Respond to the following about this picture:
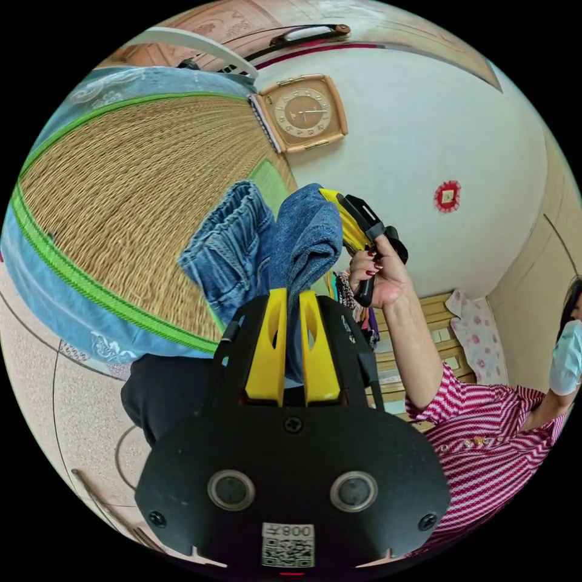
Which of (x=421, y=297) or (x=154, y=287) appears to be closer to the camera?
(x=154, y=287)

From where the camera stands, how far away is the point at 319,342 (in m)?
0.083

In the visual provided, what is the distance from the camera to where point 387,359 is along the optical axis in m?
1.759

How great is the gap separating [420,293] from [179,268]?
2334 mm

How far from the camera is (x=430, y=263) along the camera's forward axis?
135.6 centimetres

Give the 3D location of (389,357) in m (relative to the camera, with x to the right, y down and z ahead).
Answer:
(1.125, 0.697, 1.752)

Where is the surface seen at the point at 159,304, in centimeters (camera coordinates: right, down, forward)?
(-15.0, 0.7, 15.7)

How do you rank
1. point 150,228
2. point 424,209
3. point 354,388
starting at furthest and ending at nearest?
point 424,209, point 150,228, point 354,388

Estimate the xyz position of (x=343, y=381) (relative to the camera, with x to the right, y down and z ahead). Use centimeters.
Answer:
(2.1, 3.5, 6.6)

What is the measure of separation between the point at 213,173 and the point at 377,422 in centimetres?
41.9

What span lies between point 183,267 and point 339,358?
0.685 feet

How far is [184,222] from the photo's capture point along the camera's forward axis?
203 millimetres

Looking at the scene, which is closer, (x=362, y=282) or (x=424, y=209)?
(x=362, y=282)

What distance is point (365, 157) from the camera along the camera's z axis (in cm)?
74.7

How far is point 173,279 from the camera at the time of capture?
0.180 metres

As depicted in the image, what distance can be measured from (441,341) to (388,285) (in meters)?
2.123

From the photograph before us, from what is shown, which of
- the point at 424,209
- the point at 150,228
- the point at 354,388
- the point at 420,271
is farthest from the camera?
the point at 420,271

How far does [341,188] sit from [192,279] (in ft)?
3.578

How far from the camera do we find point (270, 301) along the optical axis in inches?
4.28

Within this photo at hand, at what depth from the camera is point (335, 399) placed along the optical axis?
0.062m

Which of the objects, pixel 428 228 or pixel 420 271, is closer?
pixel 428 228

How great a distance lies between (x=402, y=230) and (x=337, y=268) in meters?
0.651

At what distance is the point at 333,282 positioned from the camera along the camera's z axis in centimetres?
136.0
